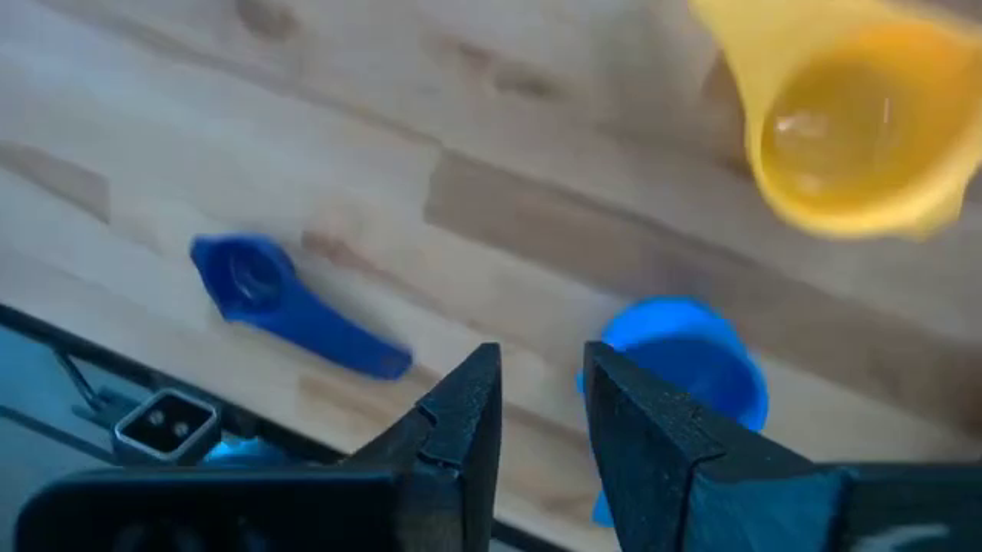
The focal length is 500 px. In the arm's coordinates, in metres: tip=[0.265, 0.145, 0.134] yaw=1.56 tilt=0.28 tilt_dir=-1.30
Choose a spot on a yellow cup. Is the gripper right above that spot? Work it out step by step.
Yellow cup: pixel (846, 131)
Spot straight below the gripper: (605, 194)
Gap right in the image ≈ 0.091 m
Gap up in the image ≈ 0.034 m
Image right, in the arm's axes = (cos(yaw), sin(yaw)) = (cos(1.56), sin(1.56)) = (0.011, 1.000)
Image up, in the arm's axes = (-sin(yaw), cos(yaw)) = (-1.000, 0.011)
Move = gap right × image right + gap up × image up = 0.091 × (0.011, 1.000) + 0.034 × (-1.000, 0.011) = (-0.033, 0.091) m
New position = tip + move = (0.265, 0.145) + (-0.033, 0.091) = (0.232, 0.236) m
Length of the move = √((-0.033)² + 0.091²) = 0.097 m
Lined up (within 0.02 m)? 0.097 ≥ 0.02, so no
